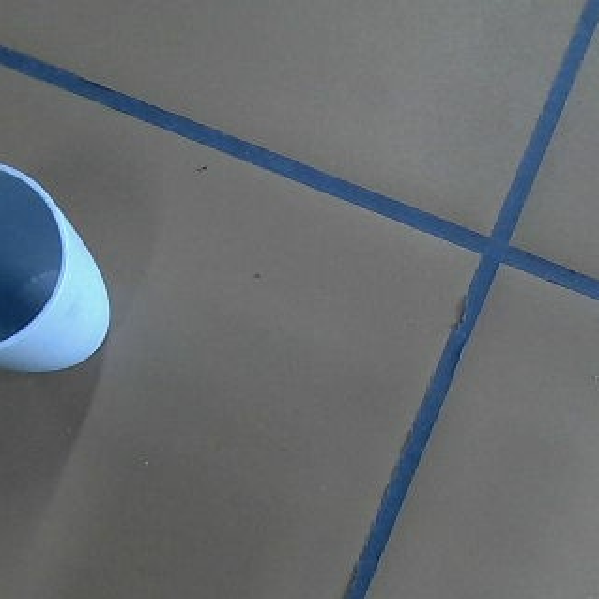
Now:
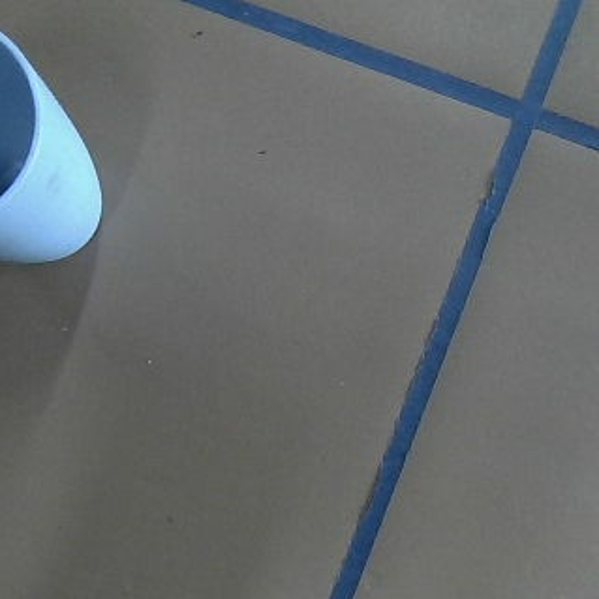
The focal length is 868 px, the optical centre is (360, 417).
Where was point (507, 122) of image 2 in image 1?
[478, 257]
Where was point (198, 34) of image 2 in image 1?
[203, 170]
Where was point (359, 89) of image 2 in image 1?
[346, 223]
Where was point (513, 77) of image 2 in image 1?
[483, 217]
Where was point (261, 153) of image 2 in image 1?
[256, 276]
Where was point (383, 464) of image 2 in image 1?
[359, 563]
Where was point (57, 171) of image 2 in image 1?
[76, 301]
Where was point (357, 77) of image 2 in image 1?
[345, 213]
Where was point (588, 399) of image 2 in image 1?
[547, 507]
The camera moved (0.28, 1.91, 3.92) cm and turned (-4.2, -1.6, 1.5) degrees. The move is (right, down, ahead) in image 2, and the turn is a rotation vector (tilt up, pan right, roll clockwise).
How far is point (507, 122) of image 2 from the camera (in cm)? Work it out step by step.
Match in image 1: (478, 257)
Lens distortion: small
With the camera's turn undone = (478, 257) rotated by (4.2, 1.6, -1.5) degrees = (500, 186)
Shift in y = 186 - 122 = 64 px
Pixels from centre = 186 - 417 = -231 px
Depth = (focal length * move down - pixels from centre * move ahead) / shift = (868 * 1.91 - (-231) * 3.92) / 64 = (1657.88 - (-905.52)) / 64 = 2563.4 / 64 = 40.1 cm
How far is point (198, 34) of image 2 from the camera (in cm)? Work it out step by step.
Match in image 1: (203, 170)
Lens distortion: small
With the camera's turn undone = (203, 170) rotated by (4.2, 1.6, -1.5) degrees = (217, 105)
Shift in y = 105 - 34 = 71 px
Pixels from centre = 105 - 417 = -312 px
Depth = (focal length * move down - pixels from centre * move ahead) / shift = (868 * 1.91 - (-312) * 3.92) / 71 = (1657.88 - (-1223.04)) / 71 = 2880.92 / 71 = 40.6 cm
